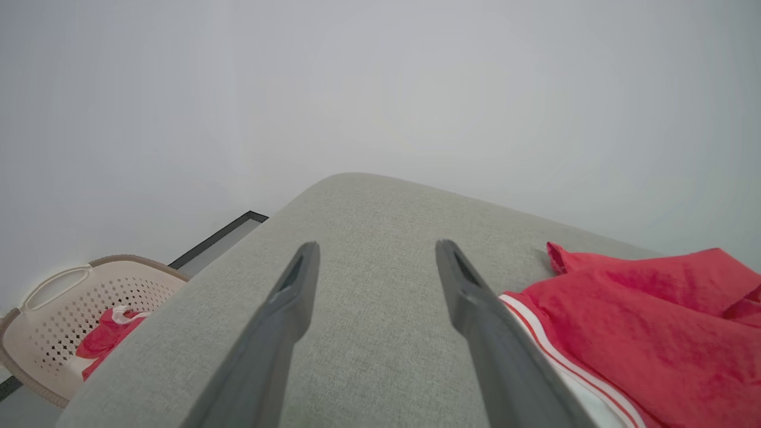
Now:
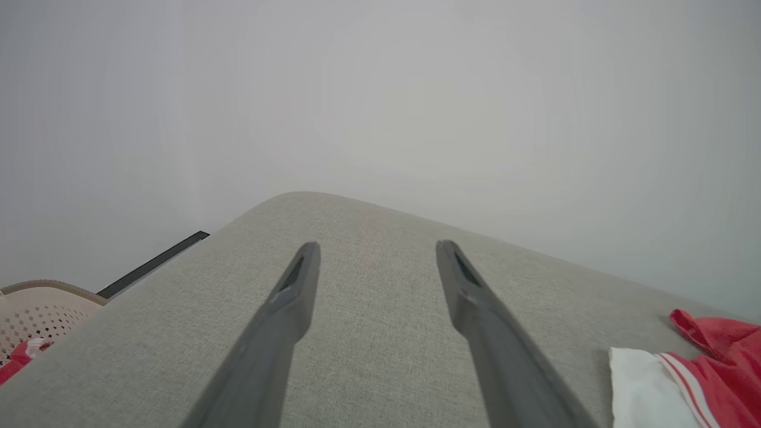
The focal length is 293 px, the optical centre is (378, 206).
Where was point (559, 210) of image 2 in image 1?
[608, 190]
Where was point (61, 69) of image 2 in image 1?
[130, 62]
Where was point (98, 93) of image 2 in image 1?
[162, 83]
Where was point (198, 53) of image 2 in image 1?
[247, 41]
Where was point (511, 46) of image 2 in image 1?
[564, 20]
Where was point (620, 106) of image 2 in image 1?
[680, 81]
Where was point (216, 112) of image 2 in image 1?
[265, 98]
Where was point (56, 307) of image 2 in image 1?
[135, 278]
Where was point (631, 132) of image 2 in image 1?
[690, 108]
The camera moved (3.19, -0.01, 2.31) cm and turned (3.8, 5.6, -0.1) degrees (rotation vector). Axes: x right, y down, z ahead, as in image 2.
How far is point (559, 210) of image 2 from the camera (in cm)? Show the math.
Match in image 1: (608, 190)
Lens distortion: small
With the camera's turn undone = (608, 190) rotated by (-3.8, -5.6, 0.1) degrees = (565, 210)
Parallax in x = 565 - 559 = 6 px, too small to triangulate
Estimated depth ≈ 56.5 cm
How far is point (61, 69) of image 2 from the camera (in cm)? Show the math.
Match in image 1: (130, 62)
Lens distortion: too large to triangulate
Estimated depth ≈ 45.0 cm
